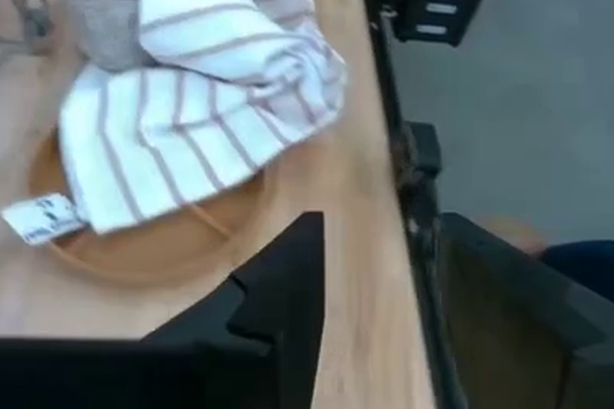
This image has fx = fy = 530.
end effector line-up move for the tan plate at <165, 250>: 124 mm left and 153 mm down
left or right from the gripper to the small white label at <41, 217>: left
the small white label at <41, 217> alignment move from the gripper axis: 207 mm left and 120 mm down
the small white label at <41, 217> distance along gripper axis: 237 mm
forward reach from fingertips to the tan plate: 249 mm
